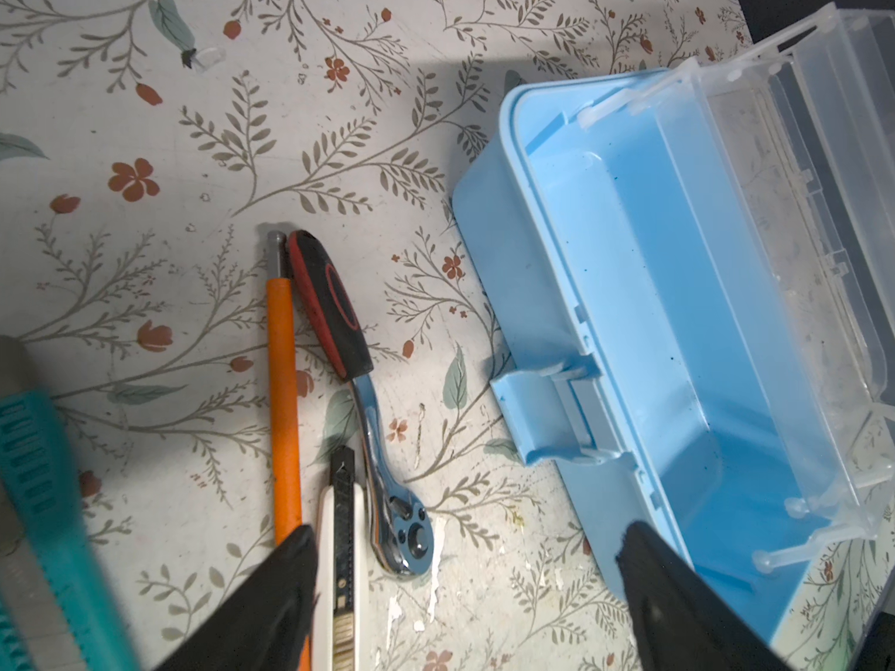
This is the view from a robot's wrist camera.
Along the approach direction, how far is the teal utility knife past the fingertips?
22 millimeters
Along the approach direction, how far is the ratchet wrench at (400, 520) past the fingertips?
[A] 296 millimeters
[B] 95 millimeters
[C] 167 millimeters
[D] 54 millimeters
[D] 54 millimeters
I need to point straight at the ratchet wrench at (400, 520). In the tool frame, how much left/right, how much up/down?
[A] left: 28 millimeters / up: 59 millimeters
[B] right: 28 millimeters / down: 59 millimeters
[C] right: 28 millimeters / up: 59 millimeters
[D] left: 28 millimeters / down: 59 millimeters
[D] left: 28 millimeters / down: 59 millimeters
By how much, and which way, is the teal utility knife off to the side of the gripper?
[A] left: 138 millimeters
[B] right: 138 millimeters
[A] left: 138 millimeters
